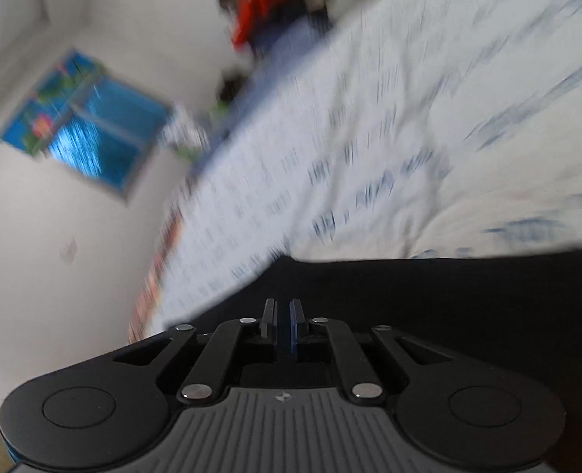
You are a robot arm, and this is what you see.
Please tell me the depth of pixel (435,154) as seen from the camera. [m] 0.15 m.
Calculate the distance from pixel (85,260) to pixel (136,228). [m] 0.52 m.
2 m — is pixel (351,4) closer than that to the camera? Yes.
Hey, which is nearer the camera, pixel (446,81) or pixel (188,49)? Pixel (446,81).
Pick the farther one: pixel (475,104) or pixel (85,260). Pixel (85,260).
